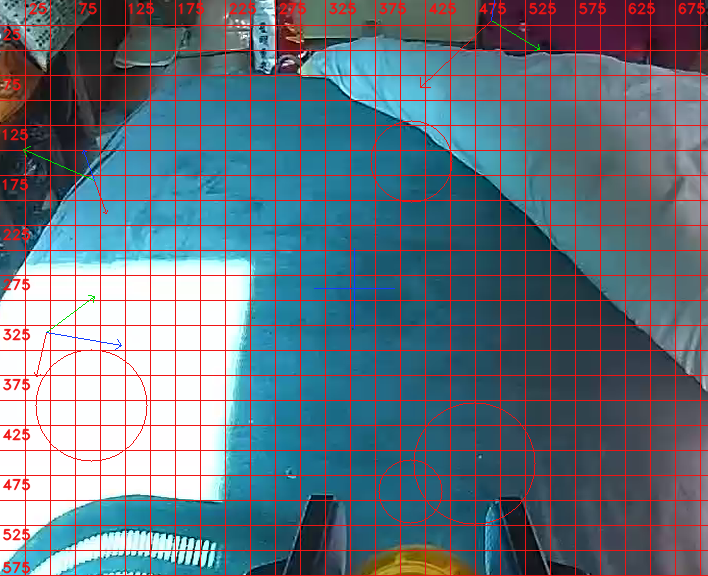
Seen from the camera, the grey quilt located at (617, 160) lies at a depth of 792 millimetres.
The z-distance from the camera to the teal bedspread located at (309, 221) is 838 millimetres.
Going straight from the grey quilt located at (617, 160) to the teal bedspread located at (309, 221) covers 427 millimetres.
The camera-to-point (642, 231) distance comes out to 686 millimetres.
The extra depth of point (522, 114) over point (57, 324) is 150 millimetres.
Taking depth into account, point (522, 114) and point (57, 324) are 695 millimetres apart.
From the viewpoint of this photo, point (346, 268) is 769 millimetres away.
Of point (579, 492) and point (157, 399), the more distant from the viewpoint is point (157, 399).
